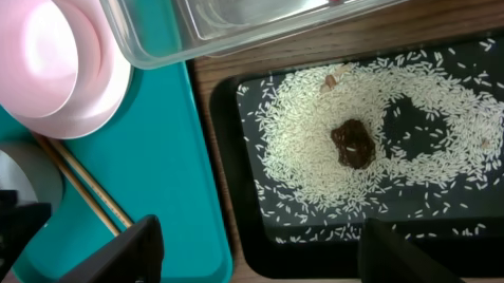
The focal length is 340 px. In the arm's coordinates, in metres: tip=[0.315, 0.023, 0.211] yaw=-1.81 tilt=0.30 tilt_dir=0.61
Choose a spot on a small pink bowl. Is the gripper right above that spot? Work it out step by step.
Small pink bowl: pixel (28, 32)
Spot straight below the gripper: (315, 95)
Gap right in the picture ≈ -0.296 m
Gap up in the picture ≈ 0.052 m
Picture right, in the arm's axes = (cos(yaw), sin(yaw)) = (cos(-1.81), sin(-1.81)) = (-0.237, -0.972)
Picture up, in the arm's axes = (-sin(yaw), cos(yaw)) = (0.972, -0.237)
Move = gap right · picture right + gap up · picture up = -0.296 · (-0.237, -0.972) + 0.052 · (0.972, -0.237) = (0.121, 0.275) m
Target = tip + move = (0.315, 0.023) + (0.121, 0.275) = (0.436, 0.298) m
Length of the move = √(0.121² + 0.275²) = 0.300 m
Lined up (within 0.02 m)? 0.300 ≥ 0.02, so no
